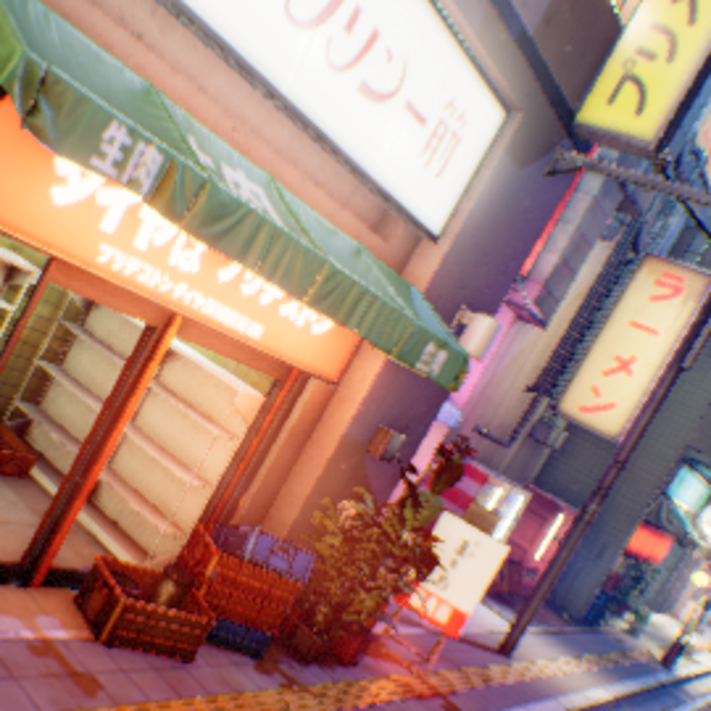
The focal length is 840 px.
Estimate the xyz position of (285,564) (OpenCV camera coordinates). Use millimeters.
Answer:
(-621, 1713, 6882)

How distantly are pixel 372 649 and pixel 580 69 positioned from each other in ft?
20.8

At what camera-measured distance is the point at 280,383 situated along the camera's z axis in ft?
25.3

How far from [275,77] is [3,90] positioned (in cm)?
258

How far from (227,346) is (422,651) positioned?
5.40m

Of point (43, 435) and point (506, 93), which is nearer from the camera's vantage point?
point (506, 93)

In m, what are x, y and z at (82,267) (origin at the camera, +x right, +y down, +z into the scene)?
(-1.74, -0.56, 5.09)

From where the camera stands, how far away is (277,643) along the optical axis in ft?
26.1

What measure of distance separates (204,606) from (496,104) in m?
5.04

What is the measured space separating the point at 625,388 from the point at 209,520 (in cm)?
1033

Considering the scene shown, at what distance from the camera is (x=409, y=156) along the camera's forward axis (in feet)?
23.4

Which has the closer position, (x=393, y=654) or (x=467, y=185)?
(x=467, y=185)

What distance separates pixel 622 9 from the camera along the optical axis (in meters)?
8.80

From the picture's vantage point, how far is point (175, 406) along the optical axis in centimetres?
835

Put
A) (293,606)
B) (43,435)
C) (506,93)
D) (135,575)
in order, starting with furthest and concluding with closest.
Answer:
(43,435) > (293,606) > (506,93) > (135,575)

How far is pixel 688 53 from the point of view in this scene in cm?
847

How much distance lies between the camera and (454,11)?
6.61 m

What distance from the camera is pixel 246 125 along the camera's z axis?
20.1ft

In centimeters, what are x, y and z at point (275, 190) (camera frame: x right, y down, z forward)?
(-59, -112, 572)

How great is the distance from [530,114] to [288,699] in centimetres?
560

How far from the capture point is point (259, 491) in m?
7.86

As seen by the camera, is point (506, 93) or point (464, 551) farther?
point (464, 551)

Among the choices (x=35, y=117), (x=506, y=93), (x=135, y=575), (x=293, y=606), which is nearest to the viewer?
(x=35, y=117)
